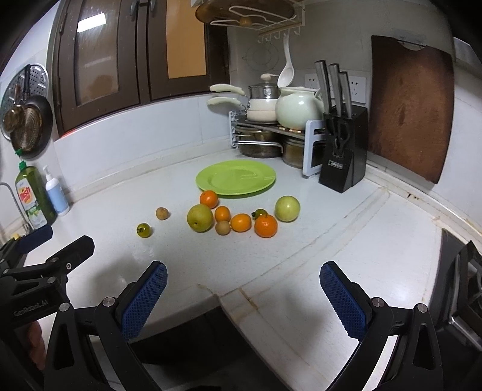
Operator: Tell me the x, y and z of the green apple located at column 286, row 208 as seen from the camera, in m, with x right, y down, z forward.
Robot: (0.079, 0.004, 0.336)
